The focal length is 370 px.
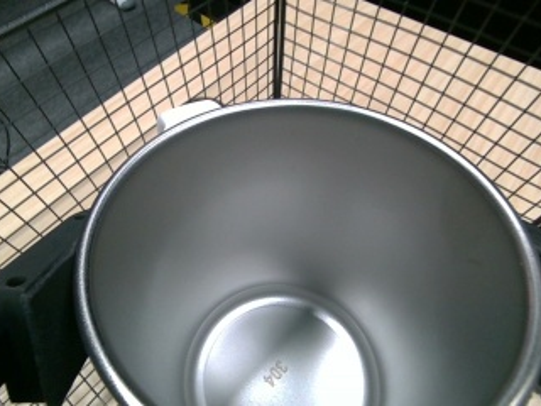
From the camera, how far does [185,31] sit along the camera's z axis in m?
1.527

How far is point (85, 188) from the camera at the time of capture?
0.980 ft

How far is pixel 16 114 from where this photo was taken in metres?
1.208

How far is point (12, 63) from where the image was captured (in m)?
1.363

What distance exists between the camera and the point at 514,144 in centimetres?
39.8

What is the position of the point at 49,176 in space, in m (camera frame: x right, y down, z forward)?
(-0.179, -0.021, 0.291)

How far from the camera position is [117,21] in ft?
4.999

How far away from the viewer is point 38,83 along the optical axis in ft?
4.282

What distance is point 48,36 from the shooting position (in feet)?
4.774

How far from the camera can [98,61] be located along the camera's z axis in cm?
138.3

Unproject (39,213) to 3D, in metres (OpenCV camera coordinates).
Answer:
(-0.177, 0.008, 0.274)
